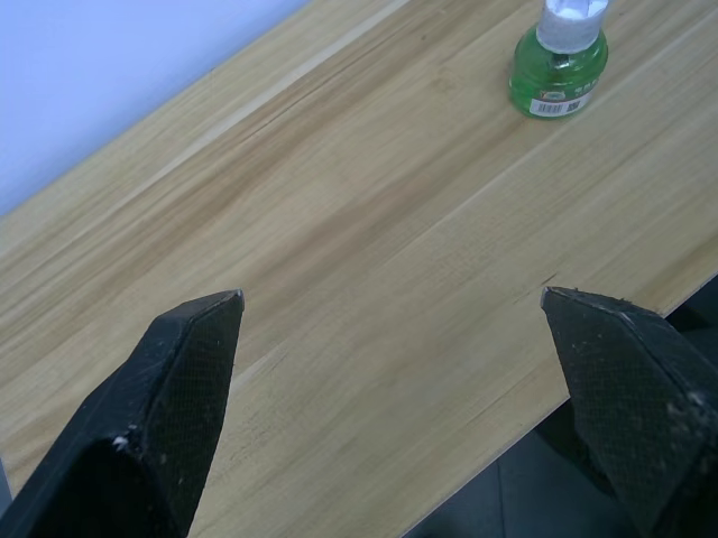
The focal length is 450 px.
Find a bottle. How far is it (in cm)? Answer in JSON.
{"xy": [562, 55], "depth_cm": 20.0}
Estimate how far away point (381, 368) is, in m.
0.21
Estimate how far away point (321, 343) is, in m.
0.22
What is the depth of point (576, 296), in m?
0.10
